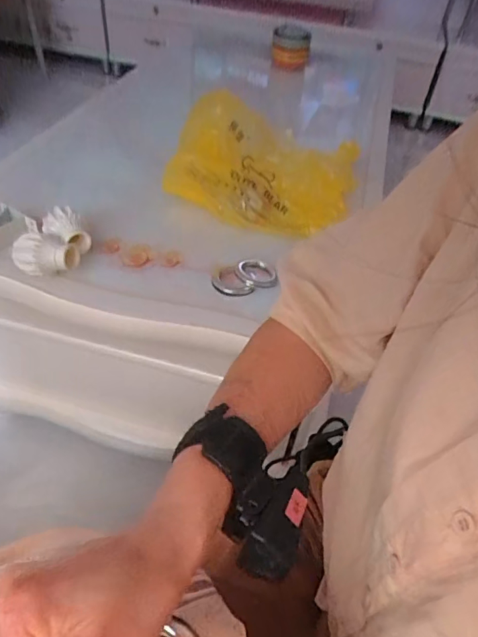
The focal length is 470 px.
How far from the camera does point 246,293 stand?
64.2cm

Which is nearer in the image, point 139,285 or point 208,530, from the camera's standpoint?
point 208,530

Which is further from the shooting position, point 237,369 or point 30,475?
point 30,475

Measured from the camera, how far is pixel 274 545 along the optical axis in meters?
0.27

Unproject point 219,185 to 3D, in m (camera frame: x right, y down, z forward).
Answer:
(-0.031, -0.211, 0.742)

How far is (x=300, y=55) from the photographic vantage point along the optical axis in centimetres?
135.5

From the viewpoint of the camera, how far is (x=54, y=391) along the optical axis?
2.741 feet

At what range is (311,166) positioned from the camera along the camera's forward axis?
843mm

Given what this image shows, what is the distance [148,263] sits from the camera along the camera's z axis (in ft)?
2.27

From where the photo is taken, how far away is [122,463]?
933mm

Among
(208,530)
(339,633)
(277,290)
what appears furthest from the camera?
(277,290)

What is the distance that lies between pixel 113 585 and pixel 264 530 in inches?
3.96

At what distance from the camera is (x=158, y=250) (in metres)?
0.70

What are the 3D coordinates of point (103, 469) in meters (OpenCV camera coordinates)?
(-0.268, 0.298, 0.925)

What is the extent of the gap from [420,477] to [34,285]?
559mm

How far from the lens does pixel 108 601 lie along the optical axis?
19.7 cm

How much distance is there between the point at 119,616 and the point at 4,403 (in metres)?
0.80

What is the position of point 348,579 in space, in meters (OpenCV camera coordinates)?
(0.075, 0.179, 0.321)

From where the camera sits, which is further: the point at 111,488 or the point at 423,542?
the point at 111,488

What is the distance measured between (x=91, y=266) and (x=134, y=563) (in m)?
0.51

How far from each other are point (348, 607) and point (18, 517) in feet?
2.53

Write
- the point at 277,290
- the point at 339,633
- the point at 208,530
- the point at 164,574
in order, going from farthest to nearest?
the point at 277,290
the point at 339,633
the point at 208,530
the point at 164,574

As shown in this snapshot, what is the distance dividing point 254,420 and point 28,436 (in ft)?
2.49
